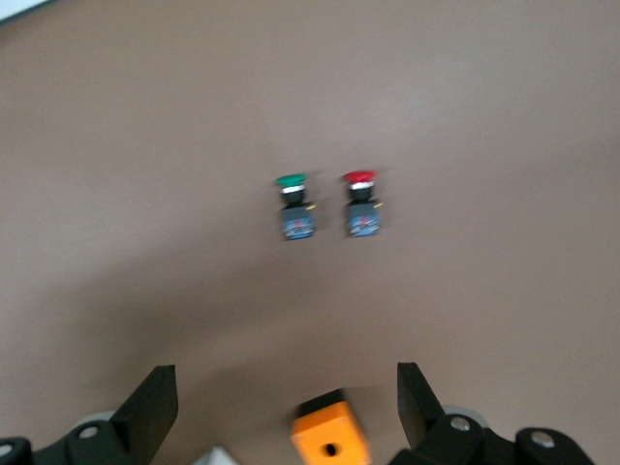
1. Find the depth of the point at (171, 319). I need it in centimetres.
53.0
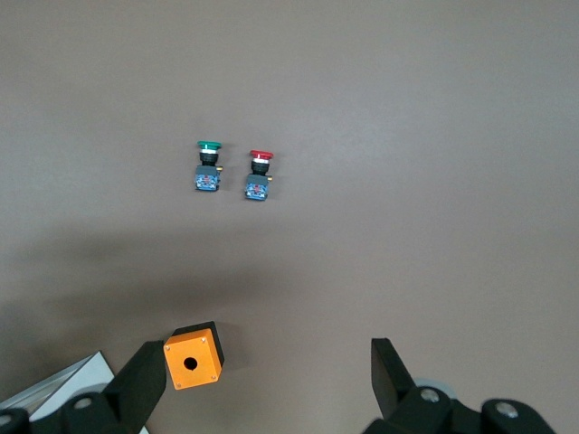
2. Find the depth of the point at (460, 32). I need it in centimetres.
55.8
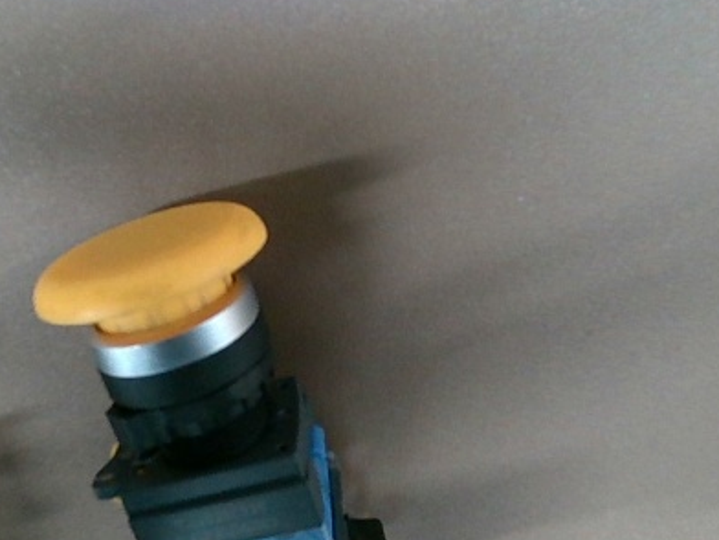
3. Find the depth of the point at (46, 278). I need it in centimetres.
11.4
